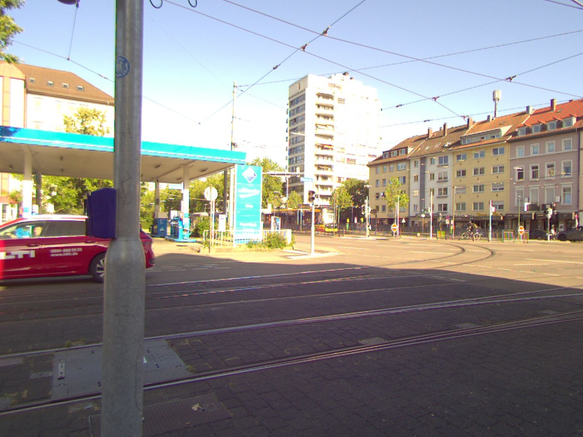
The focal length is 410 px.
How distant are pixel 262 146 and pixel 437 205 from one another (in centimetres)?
5156

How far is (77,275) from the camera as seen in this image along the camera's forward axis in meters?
10.4

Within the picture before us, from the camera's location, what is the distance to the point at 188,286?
820 cm

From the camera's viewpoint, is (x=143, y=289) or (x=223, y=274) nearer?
(x=143, y=289)

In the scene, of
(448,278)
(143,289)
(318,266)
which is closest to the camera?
(143,289)

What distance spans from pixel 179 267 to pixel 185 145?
39.7 ft

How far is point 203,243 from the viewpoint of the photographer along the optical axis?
59.1 ft

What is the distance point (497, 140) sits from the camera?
6351cm

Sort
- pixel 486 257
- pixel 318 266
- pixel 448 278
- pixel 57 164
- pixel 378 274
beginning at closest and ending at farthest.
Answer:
1. pixel 448 278
2. pixel 378 274
3. pixel 318 266
4. pixel 486 257
5. pixel 57 164

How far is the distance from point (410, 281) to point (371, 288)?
59.7 inches

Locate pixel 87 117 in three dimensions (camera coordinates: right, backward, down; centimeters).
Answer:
(-2502, -5129, -1183)

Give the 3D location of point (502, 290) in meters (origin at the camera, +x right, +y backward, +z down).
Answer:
(4.31, -8.25, 1.42)

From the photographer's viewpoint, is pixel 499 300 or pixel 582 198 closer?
pixel 499 300

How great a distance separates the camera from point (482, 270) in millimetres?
11580

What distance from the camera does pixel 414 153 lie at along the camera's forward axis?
78.3 metres

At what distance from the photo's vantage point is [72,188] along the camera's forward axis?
141ft

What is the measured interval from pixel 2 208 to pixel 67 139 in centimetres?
3771

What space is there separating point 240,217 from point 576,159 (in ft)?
175

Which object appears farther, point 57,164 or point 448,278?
point 57,164

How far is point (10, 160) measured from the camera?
1064 inches

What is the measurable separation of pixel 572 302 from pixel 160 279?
8.18 m

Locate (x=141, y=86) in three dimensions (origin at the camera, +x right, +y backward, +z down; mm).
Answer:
(-591, -1643, -500)

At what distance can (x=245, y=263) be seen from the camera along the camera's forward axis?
13350mm
